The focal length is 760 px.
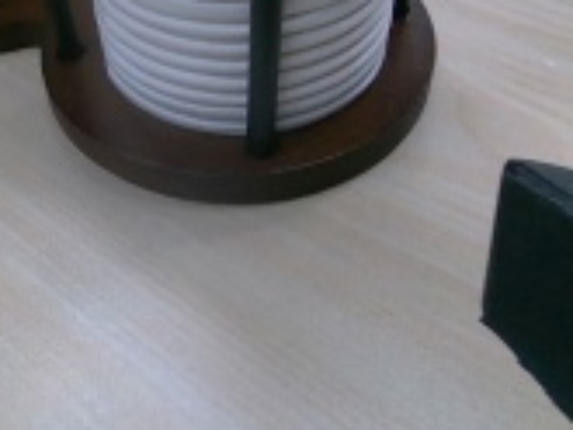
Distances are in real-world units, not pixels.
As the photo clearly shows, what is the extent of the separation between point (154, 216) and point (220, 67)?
0.132 ft

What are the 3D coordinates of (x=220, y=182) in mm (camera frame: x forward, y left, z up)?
(177, 16, 8)

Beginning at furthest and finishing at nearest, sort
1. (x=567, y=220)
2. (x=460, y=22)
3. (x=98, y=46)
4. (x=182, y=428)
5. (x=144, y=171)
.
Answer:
(x=460, y=22)
(x=98, y=46)
(x=144, y=171)
(x=182, y=428)
(x=567, y=220)

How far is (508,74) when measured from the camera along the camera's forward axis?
0.709 feet

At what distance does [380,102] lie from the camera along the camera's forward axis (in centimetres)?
19.3

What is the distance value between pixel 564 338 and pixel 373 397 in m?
0.067

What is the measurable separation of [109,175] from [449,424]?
0.313ft

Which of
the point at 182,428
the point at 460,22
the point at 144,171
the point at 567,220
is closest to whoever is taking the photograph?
the point at 567,220

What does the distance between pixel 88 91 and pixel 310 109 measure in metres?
0.058

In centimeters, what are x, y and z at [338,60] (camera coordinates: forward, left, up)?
(17.6, -1.1, 3.5)

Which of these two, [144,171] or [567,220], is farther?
[144,171]

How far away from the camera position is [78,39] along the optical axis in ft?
0.646

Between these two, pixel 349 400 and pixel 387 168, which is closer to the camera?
pixel 349 400

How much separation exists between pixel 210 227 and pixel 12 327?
51mm

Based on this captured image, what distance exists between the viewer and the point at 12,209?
181 mm

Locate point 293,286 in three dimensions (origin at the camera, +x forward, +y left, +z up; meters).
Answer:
(0.171, -0.001, -0.015)

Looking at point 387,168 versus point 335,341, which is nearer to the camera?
point 335,341

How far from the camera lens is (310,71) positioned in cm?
17.3

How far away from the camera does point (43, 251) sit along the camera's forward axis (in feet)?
0.568

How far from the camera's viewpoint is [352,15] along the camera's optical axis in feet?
0.556

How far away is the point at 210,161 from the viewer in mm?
177

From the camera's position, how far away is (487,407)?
15.6 centimetres

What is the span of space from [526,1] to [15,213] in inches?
6.32
